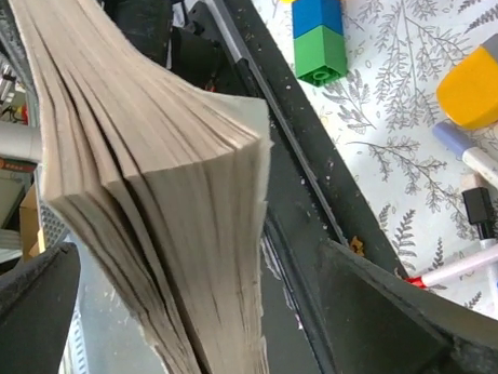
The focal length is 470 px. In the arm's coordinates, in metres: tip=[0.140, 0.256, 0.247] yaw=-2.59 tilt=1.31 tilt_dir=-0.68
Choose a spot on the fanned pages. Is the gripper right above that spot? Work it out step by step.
Fanned pages: pixel (152, 177)
Going straight down, the gripper lands at: (493, 284)
Gap right in the picture ≈ 0.041 m (measured parallel to the ground, though from here the point appears left of the landing spot)
Gap up in the picture ≈ 0.005 m
Picture right, in the arm's axes = (cos(yaw), sin(yaw)) = (cos(-2.59), sin(-2.59)) = (-0.852, -0.524)
Picture up, in the arm's axes = (-sin(yaw), cos(yaw)) = (0.524, -0.852)
Move = gap right * picture right + gap up * picture up = 0.041 * (-0.852, -0.524) + 0.005 * (0.524, -0.852) = (-0.032, -0.026) m
Target = tip + move = (0.140, 0.256) + (-0.032, -0.026) = (0.108, 0.230) m
Length of the move = sqrt((-0.032)^2 + (-0.026)^2) = 0.041 m
Lined up (within 0.02 m)? 0.041 >= 0.02, so no
